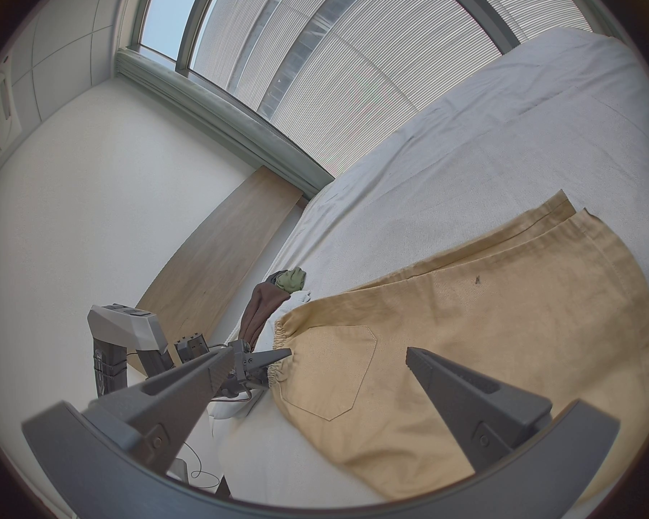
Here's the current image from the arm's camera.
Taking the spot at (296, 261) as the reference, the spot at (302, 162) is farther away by 468 mm.
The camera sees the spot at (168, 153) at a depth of 930 mm.
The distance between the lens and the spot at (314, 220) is 897 mm.
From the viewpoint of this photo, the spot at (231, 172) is 1181 mm away.
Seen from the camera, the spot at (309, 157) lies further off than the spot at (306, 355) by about 980 mm.
